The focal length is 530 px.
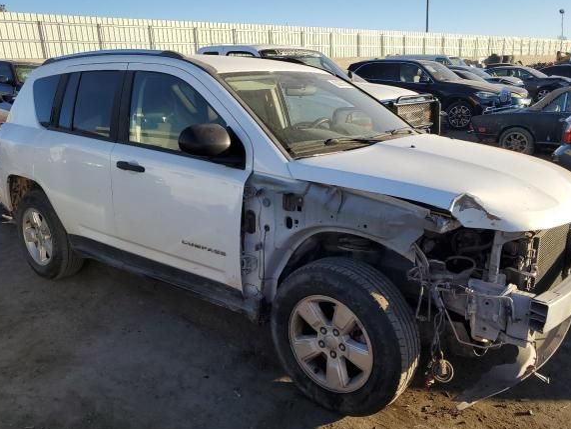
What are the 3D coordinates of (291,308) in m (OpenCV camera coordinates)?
(0.04, 0.53, 2.98)

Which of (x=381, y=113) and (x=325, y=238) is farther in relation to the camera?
(x=381, y=113)

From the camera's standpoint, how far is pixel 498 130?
390 inches

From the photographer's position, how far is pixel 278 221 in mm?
3067

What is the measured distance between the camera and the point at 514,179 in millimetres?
2881

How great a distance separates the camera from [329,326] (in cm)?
287

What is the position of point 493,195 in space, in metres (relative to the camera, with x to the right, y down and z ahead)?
(1.02, -0.09, 2.59)

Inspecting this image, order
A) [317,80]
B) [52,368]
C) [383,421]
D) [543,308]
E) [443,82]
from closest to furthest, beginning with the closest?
1. [543,308]
2. [383,421]
3. [52,368]
4. [317,80]
5. [443,82]

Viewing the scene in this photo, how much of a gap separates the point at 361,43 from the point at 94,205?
36077mm

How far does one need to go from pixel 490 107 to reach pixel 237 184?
38.1 feet

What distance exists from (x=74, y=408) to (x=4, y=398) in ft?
1.54

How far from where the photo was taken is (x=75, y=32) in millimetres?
25102

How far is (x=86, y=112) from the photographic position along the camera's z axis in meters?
4.14

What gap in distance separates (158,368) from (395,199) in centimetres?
193

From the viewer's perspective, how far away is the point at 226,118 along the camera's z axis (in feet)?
10.6

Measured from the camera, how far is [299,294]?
2914 millimetres

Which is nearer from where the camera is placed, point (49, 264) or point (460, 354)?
point (460, 354)

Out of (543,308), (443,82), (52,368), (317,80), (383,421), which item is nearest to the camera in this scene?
(543,308)

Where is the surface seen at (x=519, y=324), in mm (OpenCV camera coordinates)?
(1092, 512, 2462)

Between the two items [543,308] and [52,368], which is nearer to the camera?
[543,308]

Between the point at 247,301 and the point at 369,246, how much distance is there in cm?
85

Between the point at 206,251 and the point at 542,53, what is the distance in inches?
2519

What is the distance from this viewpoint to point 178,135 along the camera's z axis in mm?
3502
